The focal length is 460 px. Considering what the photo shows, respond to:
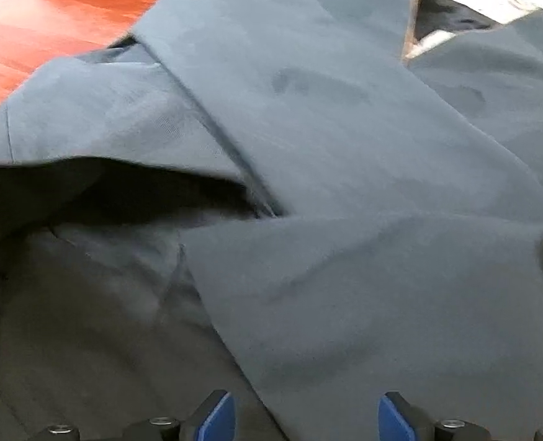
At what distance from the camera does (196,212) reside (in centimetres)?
24.5

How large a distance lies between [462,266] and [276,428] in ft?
0.36

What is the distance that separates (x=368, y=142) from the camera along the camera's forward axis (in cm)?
27.4

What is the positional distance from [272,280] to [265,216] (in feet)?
0.14

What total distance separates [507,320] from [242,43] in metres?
0.25

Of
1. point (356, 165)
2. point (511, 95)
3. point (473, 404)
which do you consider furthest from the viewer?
point (511, 95)

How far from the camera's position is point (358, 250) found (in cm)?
20.7

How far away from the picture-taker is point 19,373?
0.596ft

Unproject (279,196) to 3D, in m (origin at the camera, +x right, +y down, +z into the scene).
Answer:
(0.004, -0.013, 0.245)

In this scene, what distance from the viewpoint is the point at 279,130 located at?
0.27 meters

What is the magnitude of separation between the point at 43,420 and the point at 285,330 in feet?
0.38

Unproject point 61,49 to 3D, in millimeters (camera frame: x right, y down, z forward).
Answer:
(-192, -162, 376)

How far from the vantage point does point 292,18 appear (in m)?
0.35

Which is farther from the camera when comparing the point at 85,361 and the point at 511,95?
the point at 511,95

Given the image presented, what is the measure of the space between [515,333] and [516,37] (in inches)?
13.81

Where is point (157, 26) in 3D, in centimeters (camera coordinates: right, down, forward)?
(-8.9, -15.3, 33.4)

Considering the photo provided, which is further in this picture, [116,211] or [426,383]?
[116,211]

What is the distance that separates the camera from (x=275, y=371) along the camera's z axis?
193 mm

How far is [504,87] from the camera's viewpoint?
0.34 metres

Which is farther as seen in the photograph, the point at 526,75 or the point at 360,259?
the point at 526,75

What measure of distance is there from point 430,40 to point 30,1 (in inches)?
17.42

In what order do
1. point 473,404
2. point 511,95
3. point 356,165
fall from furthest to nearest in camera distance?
point 511,95 → point 356,165 → point 473,404

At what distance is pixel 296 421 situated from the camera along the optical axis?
0.596 ft
